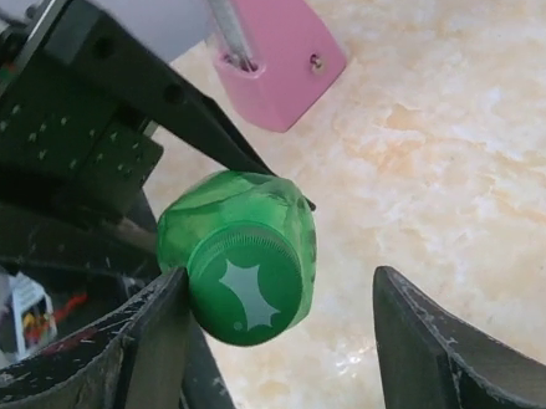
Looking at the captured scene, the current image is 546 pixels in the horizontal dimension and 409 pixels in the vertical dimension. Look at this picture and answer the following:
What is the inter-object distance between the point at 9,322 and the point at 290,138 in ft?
1.077

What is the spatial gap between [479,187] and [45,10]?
327mm

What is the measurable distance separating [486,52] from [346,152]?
15.7cm

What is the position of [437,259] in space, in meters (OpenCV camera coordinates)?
(0.118, 0.039, 0.382)

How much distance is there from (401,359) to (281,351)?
0.982 feet

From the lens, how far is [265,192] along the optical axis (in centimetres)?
18.4

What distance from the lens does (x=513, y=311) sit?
13.32 inches

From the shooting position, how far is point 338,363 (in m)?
0.370

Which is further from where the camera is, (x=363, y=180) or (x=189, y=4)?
(x=189, y=4)

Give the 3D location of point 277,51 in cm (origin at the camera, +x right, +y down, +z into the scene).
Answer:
(0.5, -14.0, 49.3)

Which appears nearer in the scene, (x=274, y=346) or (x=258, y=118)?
(x=274, y=346)

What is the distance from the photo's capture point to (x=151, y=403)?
0.327 feet

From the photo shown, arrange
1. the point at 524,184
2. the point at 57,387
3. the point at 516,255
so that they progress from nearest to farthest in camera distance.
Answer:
the point at 57,387
the point at 516,255
the point at 524,184

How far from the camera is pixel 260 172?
0.224 metres

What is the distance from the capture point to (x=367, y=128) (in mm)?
487

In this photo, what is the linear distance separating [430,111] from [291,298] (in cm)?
37.1

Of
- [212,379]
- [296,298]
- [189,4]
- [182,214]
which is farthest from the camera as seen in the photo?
[189,4]

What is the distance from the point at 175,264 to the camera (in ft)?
0.621

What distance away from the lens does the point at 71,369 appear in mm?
79

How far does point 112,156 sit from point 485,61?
369mm

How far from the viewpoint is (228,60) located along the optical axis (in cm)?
52.7

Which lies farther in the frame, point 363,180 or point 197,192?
point 363,180

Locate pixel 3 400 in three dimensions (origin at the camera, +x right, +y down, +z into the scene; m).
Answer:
(-0.030, 0.022, 0.061)
